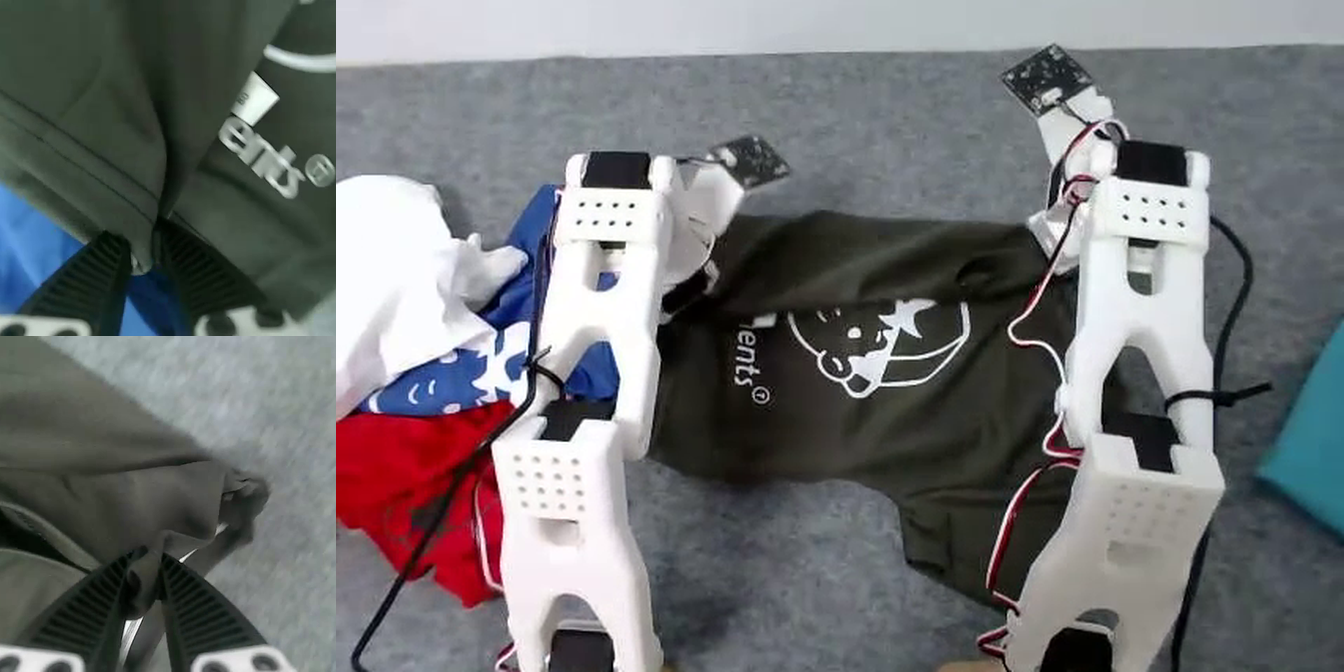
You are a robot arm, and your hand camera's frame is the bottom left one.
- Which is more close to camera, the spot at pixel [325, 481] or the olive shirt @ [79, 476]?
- The olive shirt @ [79, 476].
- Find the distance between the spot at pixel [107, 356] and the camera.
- Around 17.3 cm.
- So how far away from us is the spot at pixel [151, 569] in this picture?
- Around 12.0 cm.
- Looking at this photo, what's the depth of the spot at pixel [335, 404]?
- Around 20.7 cm.
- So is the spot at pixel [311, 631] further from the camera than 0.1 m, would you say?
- Yes.
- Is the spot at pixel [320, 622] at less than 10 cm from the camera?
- No.
